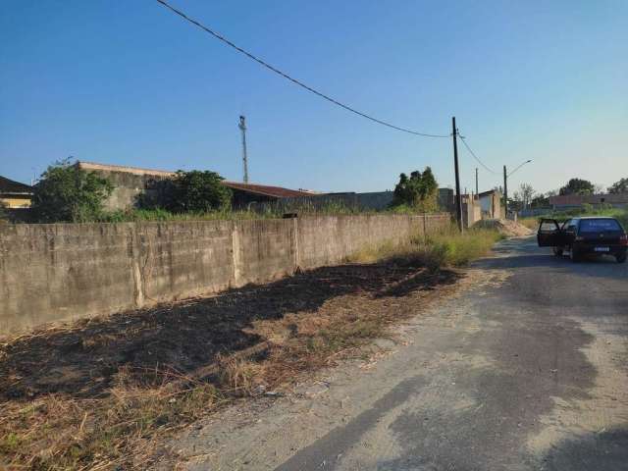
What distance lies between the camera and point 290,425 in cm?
388

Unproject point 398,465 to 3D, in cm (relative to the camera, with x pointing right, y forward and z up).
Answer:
(59, 319, -160)

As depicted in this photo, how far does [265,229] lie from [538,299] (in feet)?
22.5

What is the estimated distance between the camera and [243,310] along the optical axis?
8.11m

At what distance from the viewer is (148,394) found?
4461 millimetres

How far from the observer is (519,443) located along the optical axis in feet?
11.3

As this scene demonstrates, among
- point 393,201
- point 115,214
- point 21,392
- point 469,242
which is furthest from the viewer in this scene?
point 393,201

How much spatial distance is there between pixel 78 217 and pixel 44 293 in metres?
2.65

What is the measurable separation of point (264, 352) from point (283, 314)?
6.44 ft

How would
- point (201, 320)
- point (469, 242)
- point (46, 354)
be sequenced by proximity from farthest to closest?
point (469, 242) > point (201, 320) > point (46, 354)

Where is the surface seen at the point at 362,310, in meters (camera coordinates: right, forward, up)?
(0.90, 8.54, -1.40)

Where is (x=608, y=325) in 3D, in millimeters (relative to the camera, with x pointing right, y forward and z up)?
(4502, 7012, -1371)

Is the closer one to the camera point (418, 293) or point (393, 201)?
point (418, 293)

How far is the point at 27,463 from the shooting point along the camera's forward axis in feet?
10.7

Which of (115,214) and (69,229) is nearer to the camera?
(69,229)

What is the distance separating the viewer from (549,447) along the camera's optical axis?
3.36 m

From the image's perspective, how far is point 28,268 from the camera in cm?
662

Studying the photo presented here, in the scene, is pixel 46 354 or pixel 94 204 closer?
pixel 46 354

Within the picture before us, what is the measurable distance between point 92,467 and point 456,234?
20849 mm

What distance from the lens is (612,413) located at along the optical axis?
3912 millimetres

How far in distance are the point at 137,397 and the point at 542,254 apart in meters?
18.7

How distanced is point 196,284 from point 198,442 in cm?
654

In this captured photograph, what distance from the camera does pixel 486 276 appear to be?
1322 centimetres
